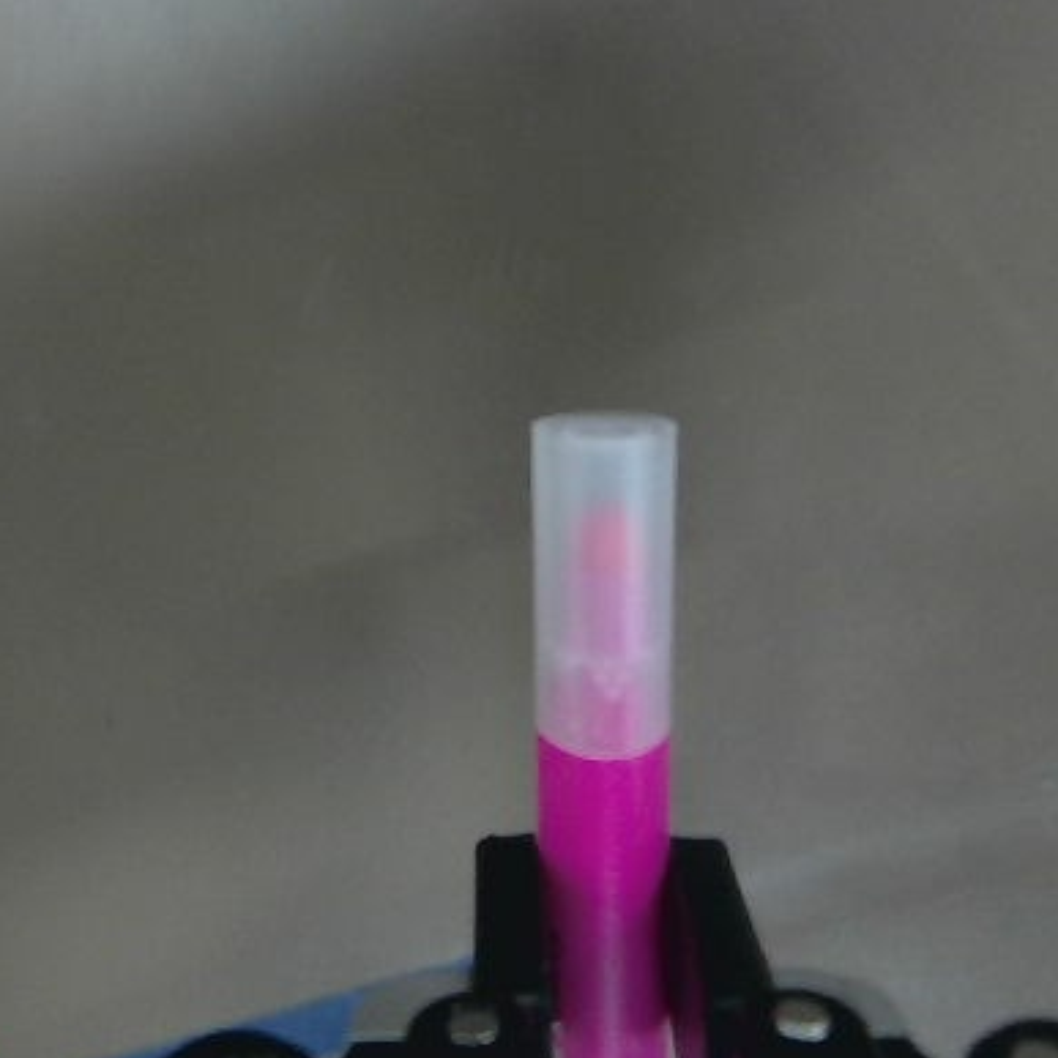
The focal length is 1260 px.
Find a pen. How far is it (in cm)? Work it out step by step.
Location: (600, 468)
Opposite edges: (539, 762), (668, 762)
Apparent size = 668 − 539 = 129 px
Real size ≈ 1.5 cm
Distance = focal length × real size ÷ apparent size = 1260 × 1.5 ÷ 129 = 14.7 cm
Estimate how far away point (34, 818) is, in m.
0.199
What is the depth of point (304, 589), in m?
0.189
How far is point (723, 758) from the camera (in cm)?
19.0
